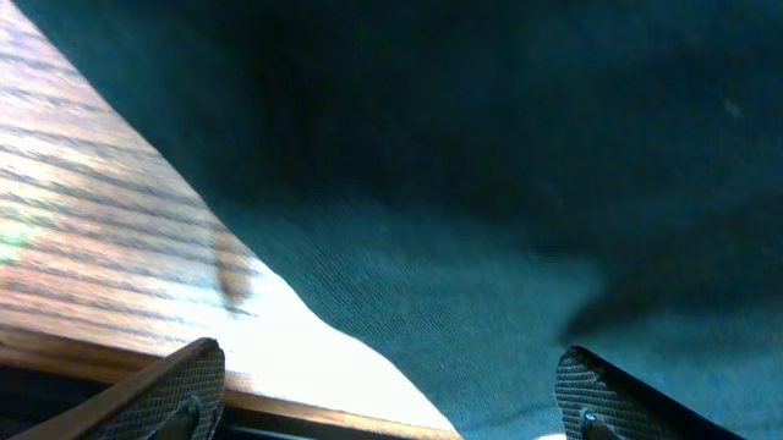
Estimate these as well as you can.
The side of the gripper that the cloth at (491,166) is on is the right.
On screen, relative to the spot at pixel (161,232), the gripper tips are lower.
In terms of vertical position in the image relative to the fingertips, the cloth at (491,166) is further up.
